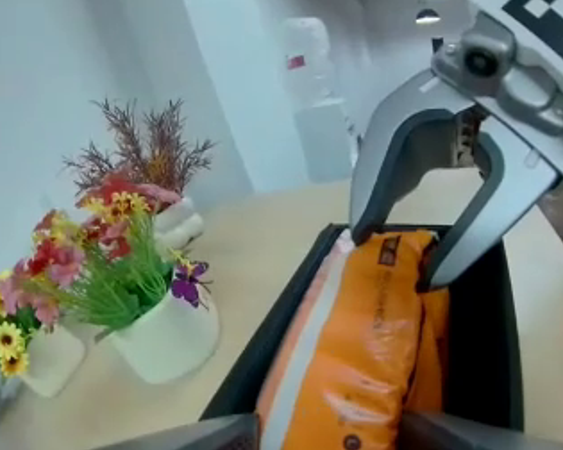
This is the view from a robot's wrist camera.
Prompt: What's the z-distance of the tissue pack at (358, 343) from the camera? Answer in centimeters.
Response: 10.4

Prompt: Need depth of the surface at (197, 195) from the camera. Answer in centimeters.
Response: 112.8

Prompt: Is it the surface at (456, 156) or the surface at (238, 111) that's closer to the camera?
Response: surface at (456, 156)

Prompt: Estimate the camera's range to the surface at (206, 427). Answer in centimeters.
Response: 6.6

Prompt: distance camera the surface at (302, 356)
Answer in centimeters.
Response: 10.5

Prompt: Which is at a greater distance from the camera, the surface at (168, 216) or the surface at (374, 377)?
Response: surface at (168, 216)

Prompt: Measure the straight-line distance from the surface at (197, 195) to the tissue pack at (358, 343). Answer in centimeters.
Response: 110.5

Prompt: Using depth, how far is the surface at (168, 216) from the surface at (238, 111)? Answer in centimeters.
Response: 67.8

